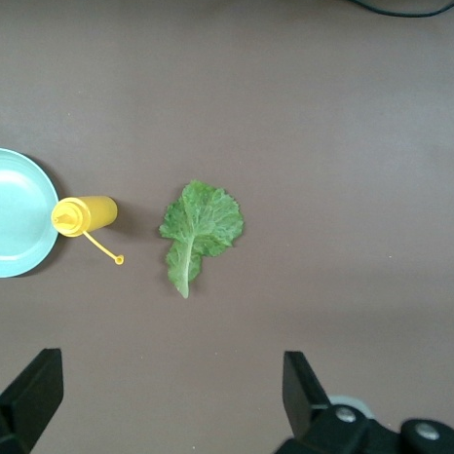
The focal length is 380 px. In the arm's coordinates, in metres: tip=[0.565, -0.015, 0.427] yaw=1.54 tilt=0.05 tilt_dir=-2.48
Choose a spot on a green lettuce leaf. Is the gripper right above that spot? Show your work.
Green lettuce leaf: pixel (204, 221)
Spot straight below the gripper: (200, 241)
Gap right in the picture ≈ 0.005 m
Gap up in the picture ≈ 0.030 m
Picture right, in the arm's axes = (cos(yaw), sin(yaw)) = (cos(1.54), sin(1.54)) = (0.031, 1.000)
Picture up, in the arm's axes = (-sin(yaw), cos(yaw)) = (-1.000, 0.031)
Move = gap right × picture right + gap up × picture up = 0.005 × (0.031, 1.000) + 0.030 × (-1.000, 0.031) = (-0.030, 0.006) m
Goal = tip + move = (0.565, -0.015) + (-0.030, 0.006) = (0.535, -0.009) m
Length of the move = √((-0.030)² + 0.006²) = 0.031 m
Lined up (within 0.02 m)? 0.031 ≥ 0.02, so no
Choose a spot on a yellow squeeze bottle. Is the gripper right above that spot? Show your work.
Yellow squeeze bottle: pixel (76, 215)
Spot straight below the gripper: (200, 241)
Gap right in the picture ≈ -0.141 m
Gap up in the picture ≈ 0.049 m
Picture right, in the arm's axes = (cos(yaw), sin(yaw)) = (cos(1.54), sin(1.54)) = (0.031, 1.000)
Picture up, in the arm's axes = (-sin(yaw), cos(yaw)) = (-1.000, 0.031)
Move = gap right × picture right + gap up × picture up = -0.141 × (0.031, 1.000) + 0.049 × (-1.000, 0.031) = (-0.053, -0.139) m
Goal = tip + move = (0.565, -0.015) + (-0.053, -0.139) = (0.512, -0.154) m
Length of the move = √((-0.053)² + (-0.139)²) = 0.149 m
Lined up (within 0.02 m)? 0.149 ≥ 0.02, so no
